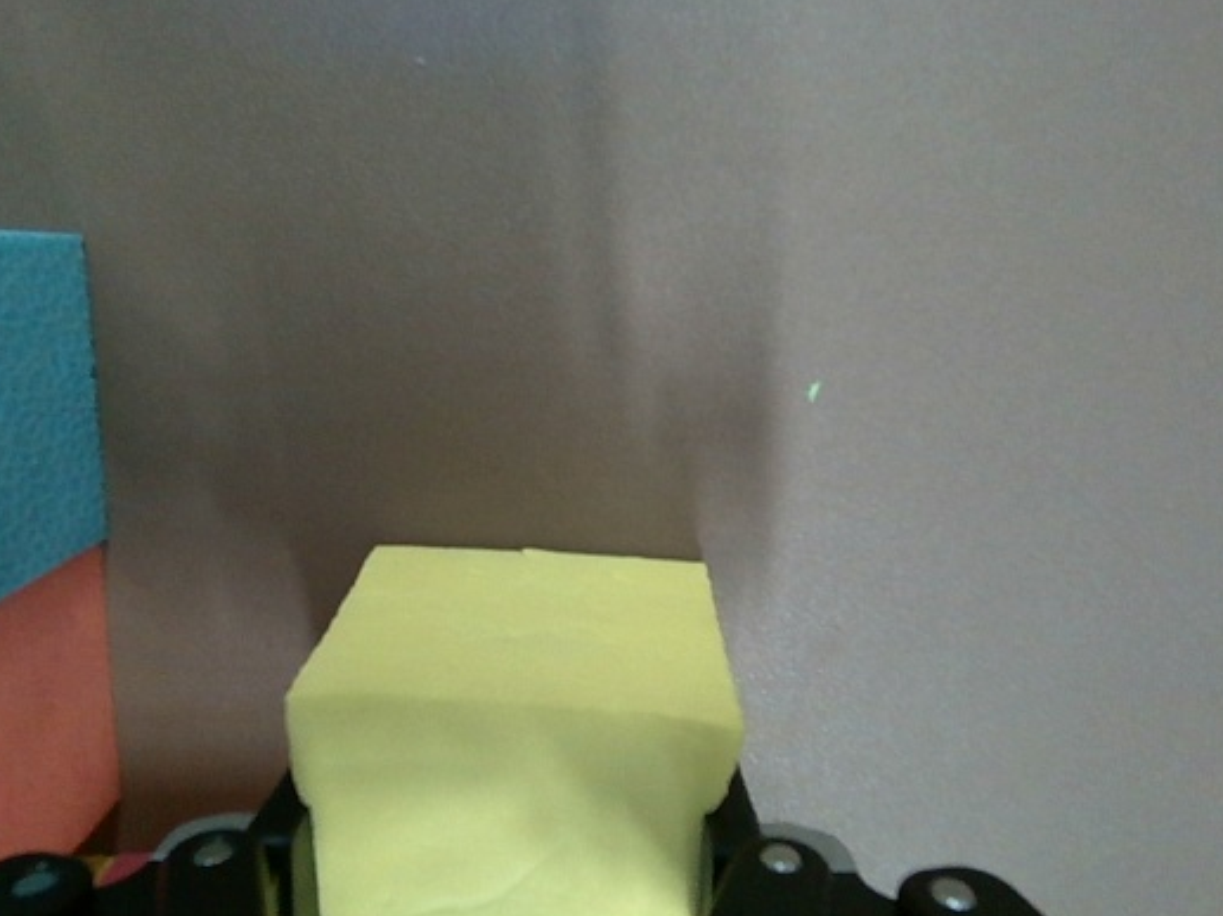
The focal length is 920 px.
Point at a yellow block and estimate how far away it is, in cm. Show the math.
Pixel: (516, 718)
Edge pixels: (296, 779), (727, 779)
Span in the image = 727 - 296 = 431 px
Actual span ≈ 5.9 cm
Depth = focal length * actual span / span in the image = 920 * 5.9 / 431 = 12.6 cm
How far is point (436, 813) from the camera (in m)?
0.125
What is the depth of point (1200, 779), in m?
0.187
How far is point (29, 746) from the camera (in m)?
0.162
